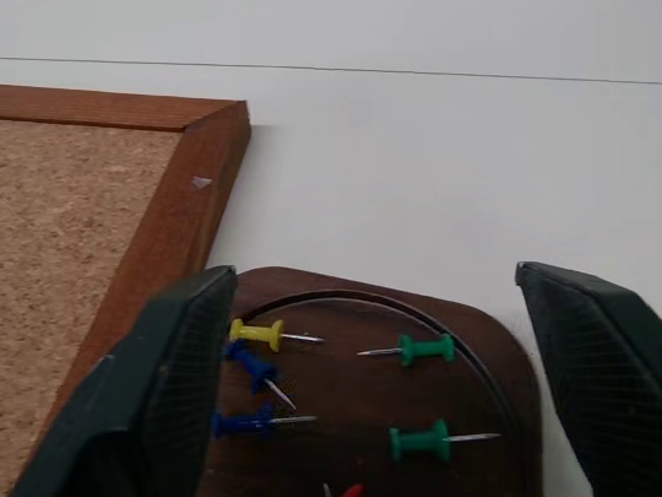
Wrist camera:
Question: Camera distance of the spot at pixel (x=315, y=136) in cm? Tell me briefly.
Answer: Depth: 19.9 cm.

Question: Pick the nearer of the corkboard at (x=53, y=225) and the spot at pixel (x=330, y=426). Tell me briefly.
Answer: It's the spot at pixel (x=330, y=426).

Question: Depth of the spot at pixel (x=226, y=131) from the viewer in cm? Tell me briefly.
Answer: The depth is 18.6 cm.

Question: What's the range from the camera to the tray at (x=365, y=432) in cm? Tell me briefly.
Answer: Approximately 12.1 cm.

Question: Checking: how far is the spot at pixel (x=285, y=165) from my camera right now in cm? Tell me briefly.
Answer: The depth is 18.8 cm.

Question: Say the depth of the spot at pixel (x=575, y=443). (in cm) Tell me briefly.
Answer: 8.3 cm from the camera.

Question: From where the camera sits, does the spot at pixel (x=58, y=166) lie nearer than the spot at pixel (x=640, y=331)? (yes/no)
Answer: No

Question: Not the pixel distance, the real one: how far is the tray at (x=365, y=432) from the corkboard at (x=53, y=225) in cm? Tell me briefly.
Answer: Just about 12.0 cm.

